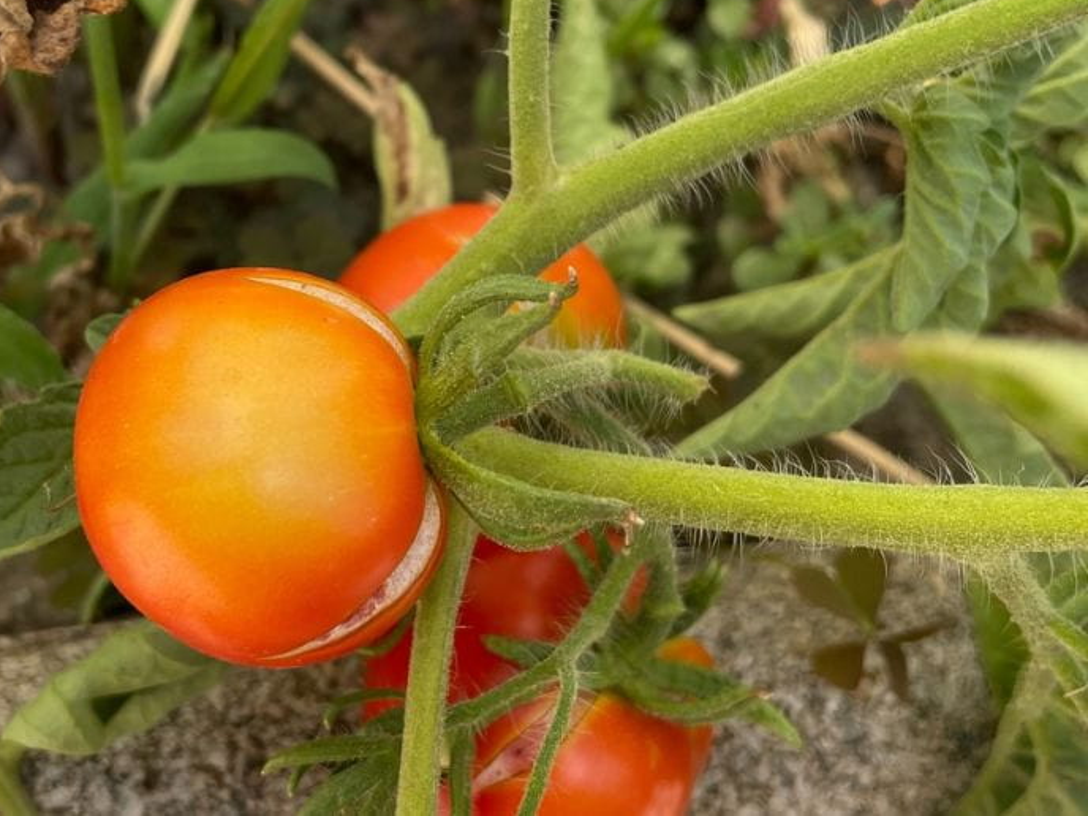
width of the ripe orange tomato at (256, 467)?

About 5 centimetres

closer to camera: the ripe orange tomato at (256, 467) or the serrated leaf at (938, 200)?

The ripe orange tomato

